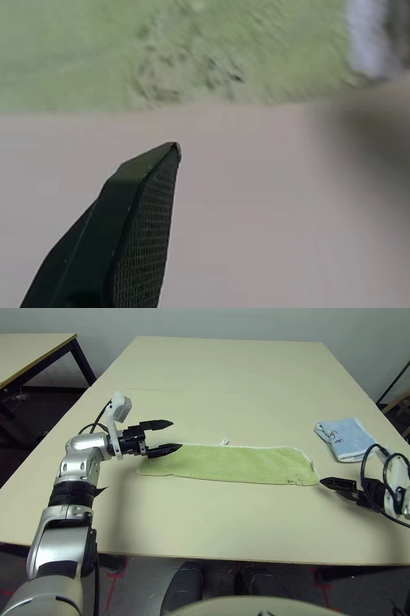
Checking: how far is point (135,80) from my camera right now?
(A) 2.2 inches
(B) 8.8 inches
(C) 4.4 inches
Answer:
B
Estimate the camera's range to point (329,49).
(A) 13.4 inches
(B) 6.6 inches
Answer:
B
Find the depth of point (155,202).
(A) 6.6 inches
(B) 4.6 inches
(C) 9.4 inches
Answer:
B
